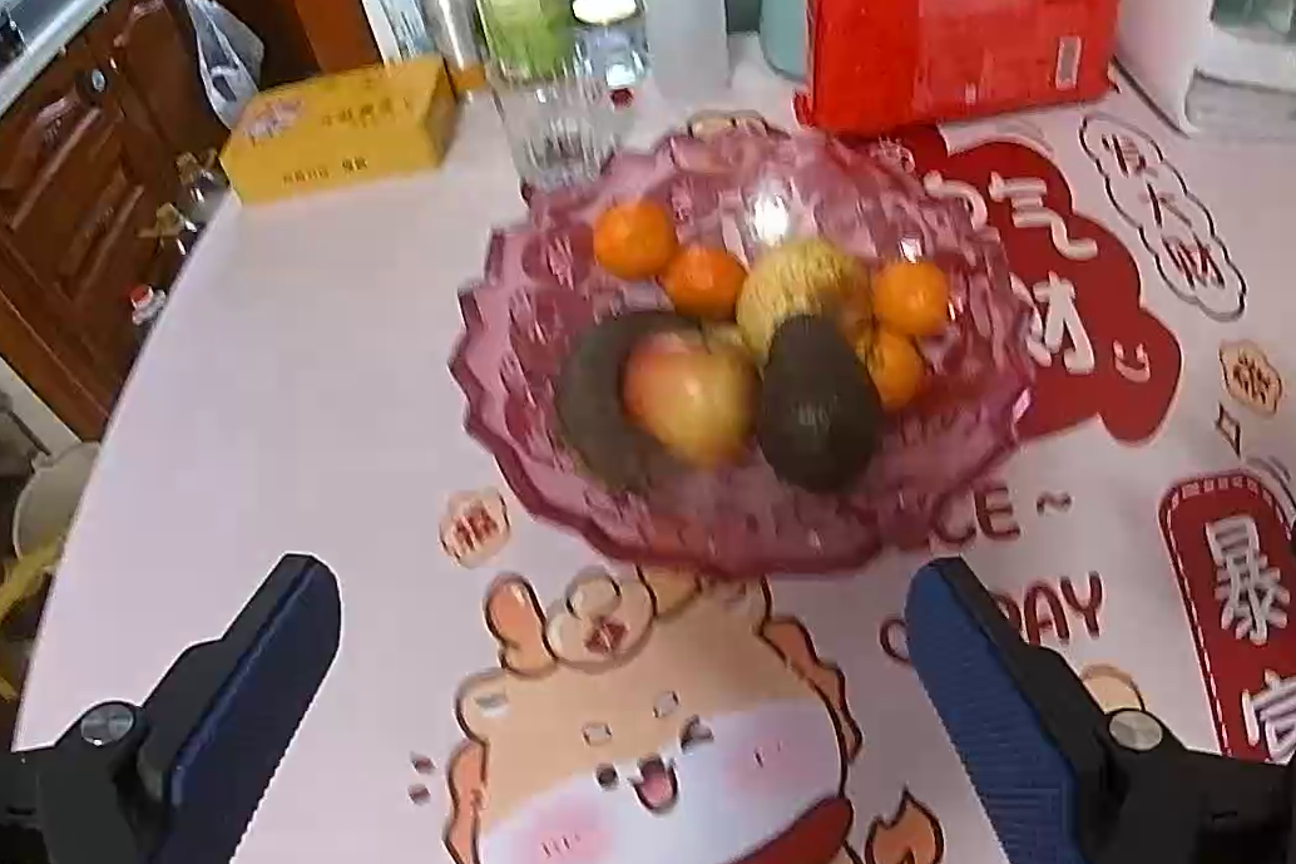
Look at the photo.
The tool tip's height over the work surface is 0.212 metres.
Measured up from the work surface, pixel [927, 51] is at 0.072 metres.
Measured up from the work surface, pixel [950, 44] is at 0.076 metres.
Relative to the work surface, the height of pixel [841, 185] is 0.053 metres.
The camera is 0.334 metres above the work surface.
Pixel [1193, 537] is 0.000 metres above the work surface.
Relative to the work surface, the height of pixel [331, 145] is 0.038 metres.
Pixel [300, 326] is 0.000 metres above the work surface.
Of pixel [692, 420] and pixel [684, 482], pixel [684, 482] is lower.
